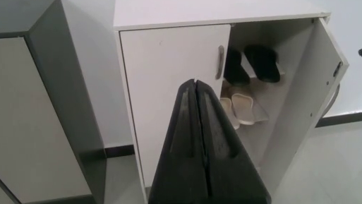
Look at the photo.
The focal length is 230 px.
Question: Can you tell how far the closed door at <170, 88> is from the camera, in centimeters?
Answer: 58.6 centimeters

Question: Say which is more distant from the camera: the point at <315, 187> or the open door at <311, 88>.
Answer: The point at <315, 187>

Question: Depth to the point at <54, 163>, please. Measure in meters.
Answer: 0.687 meters

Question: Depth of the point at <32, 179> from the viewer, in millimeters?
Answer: 719 millimeters

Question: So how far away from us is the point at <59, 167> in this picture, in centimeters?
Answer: 70.1 centimeters

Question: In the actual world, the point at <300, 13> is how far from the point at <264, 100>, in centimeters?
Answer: 37.8 centimeters

